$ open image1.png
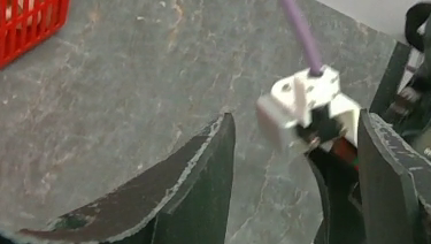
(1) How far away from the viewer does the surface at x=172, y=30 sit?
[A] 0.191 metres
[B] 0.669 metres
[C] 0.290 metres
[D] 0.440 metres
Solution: B
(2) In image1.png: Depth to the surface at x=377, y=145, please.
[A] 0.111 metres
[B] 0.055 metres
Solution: A
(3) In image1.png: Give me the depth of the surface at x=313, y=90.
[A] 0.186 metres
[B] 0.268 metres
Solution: B
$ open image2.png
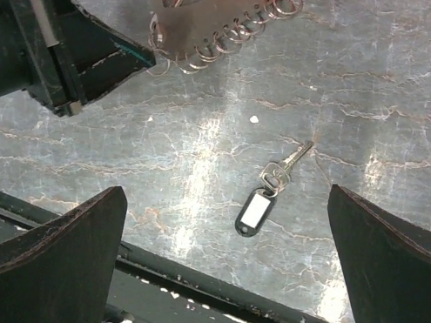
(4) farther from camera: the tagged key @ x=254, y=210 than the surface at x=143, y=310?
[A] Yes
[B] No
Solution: B
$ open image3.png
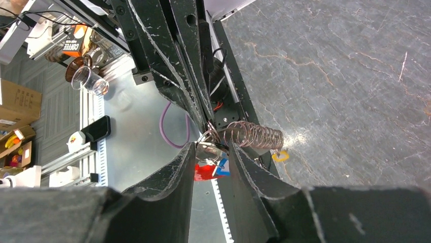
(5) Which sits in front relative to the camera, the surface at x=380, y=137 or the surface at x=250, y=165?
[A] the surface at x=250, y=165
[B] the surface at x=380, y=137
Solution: A
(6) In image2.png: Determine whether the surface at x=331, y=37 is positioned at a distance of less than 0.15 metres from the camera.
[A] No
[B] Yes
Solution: A
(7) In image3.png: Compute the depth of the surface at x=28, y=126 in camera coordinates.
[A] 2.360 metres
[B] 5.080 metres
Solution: A
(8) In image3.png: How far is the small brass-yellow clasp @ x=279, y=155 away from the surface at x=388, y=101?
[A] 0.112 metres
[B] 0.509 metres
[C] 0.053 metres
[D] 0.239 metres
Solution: D
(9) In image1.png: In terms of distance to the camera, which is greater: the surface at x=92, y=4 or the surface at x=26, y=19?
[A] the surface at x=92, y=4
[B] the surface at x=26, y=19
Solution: A
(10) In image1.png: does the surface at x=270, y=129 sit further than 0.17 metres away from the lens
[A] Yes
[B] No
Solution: A
